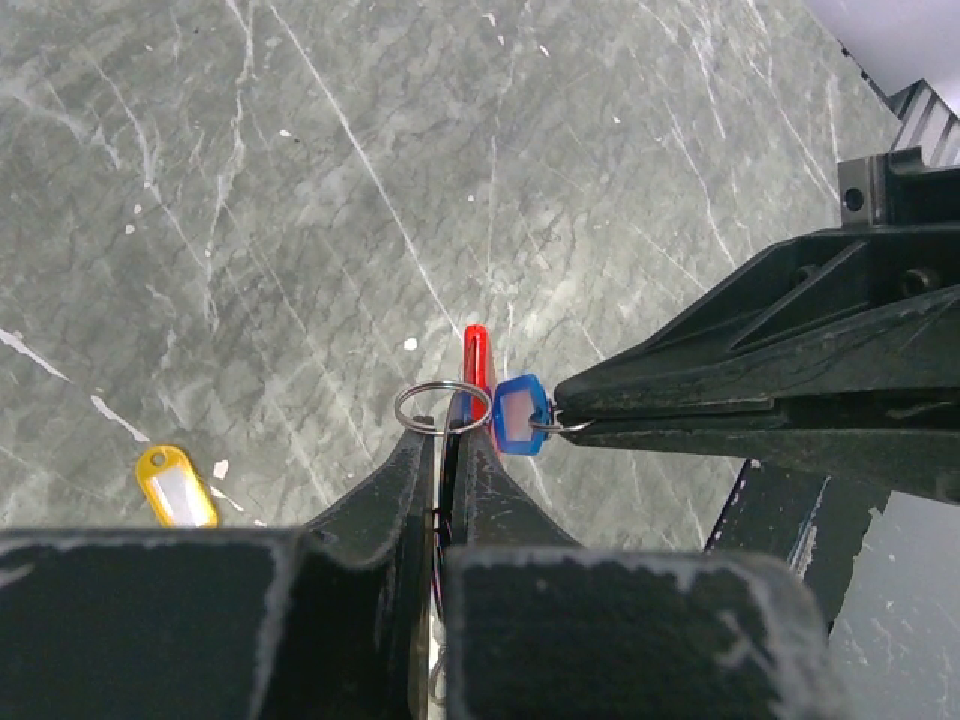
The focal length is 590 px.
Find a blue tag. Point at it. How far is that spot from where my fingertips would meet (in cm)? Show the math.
Where the fingertips would meet: pixel (483, 438), depth ≈ 14.9 cm
Blue tag: pixel (521, 401), depth ≈ 15.0 cm
Ahead = object depth - fingertip depth = 15.0 - 14.9 = 0.1 cm
Right of the fingertips ≈ 1.0 cm
Down from the fingertips ≈ -0.9 cm
Straight-line distance = sqrt(ahead^2 + right^2 + down^2) = sqrt(0.1^2 + 1.0^2 + (-0.9)^2) = 1.3 cm
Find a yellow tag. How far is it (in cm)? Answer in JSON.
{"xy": [168, 480], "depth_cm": 26.0}
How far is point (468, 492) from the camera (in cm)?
9.6
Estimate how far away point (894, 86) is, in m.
0.574
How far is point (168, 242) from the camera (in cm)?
28.1
